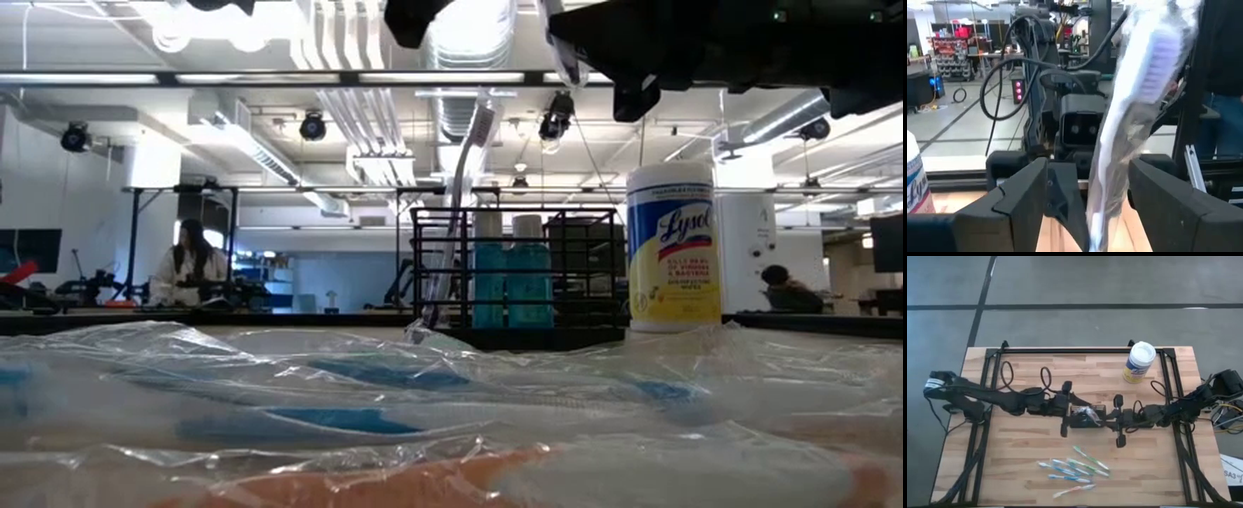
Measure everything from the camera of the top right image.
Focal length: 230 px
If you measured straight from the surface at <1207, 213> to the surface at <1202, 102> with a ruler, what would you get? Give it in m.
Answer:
0.541m
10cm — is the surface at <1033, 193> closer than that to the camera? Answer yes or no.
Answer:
Yes
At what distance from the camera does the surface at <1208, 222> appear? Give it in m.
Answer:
0.056m
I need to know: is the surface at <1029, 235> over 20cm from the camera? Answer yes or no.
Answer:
No
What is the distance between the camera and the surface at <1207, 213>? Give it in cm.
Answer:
5.9cm
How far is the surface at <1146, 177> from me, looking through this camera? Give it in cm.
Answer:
8.6cm
